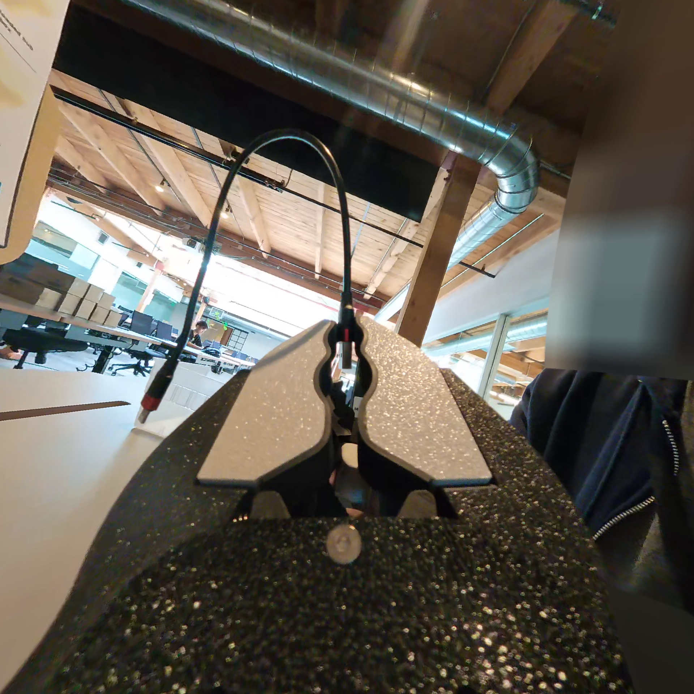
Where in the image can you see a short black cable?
[216,220]

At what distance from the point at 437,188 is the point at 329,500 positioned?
125.48 inches

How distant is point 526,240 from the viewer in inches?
127.39

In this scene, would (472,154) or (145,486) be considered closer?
(145,486)

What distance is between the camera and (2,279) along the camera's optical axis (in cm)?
191.3

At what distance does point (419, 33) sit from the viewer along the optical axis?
203.2cm

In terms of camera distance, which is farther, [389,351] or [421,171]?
[421,171]

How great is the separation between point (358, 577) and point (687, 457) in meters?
0.318

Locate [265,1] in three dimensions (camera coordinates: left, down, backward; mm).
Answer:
(593, -2513, -2119)

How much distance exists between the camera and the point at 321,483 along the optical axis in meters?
0.076

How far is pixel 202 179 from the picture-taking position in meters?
4.878

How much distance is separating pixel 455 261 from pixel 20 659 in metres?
3.395

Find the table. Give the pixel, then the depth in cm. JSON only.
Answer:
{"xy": [56, 469], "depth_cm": 25.5}

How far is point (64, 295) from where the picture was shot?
207.1cm

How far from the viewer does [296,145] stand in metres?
2.237

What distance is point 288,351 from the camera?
0.102m

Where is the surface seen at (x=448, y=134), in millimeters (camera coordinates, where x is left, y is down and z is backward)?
(-630, -1324, -1815)

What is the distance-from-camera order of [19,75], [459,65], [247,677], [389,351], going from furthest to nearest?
1. [459,65]
2. [19,75]
3. [389,351]
4. [247,677]
